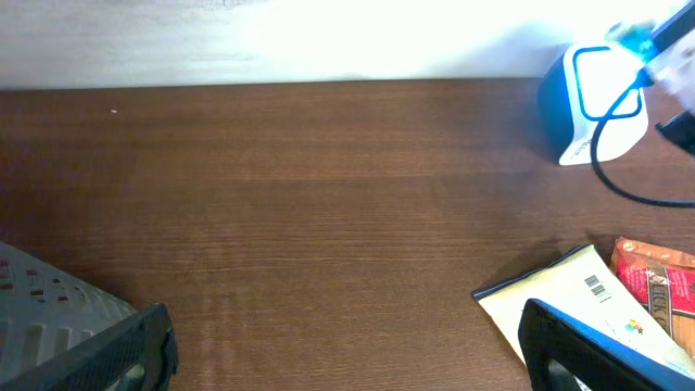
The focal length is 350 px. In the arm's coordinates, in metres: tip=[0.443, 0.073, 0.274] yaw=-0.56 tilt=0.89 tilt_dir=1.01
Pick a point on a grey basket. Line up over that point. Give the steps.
Grey basket: at (57, 310)
Going straight down, the gripper lands at: (344, 349)
Offset right in the image: about -0.180 m
Offset up in the image: about 0.016 m
Image right, in the arm's axes = (cos(yaw), sin(yaw)) = (cos(-0.56), sin(-0.56)) = (0.847, -0.531)
Image up, in the arm's axes = (-sin(yaw), cos(yaw)) = (0.531, 0.847)
Move = offset right * image right + offset up * image up = -0.180 * (0.847, -0.531) + 0.016 * (0.531, 0.847) = (-0.144, 0.109) m
Target = tip + move = (0.443, 0.073) + (-0.144, 0.109) = (0.299, 0.182) m
Length of the move = sqrt((-0.144)^2 + 0.109^2) = 0.181 m
Lined up to begin with (within 0.02 m)? 0.181 >= 0.02, so no
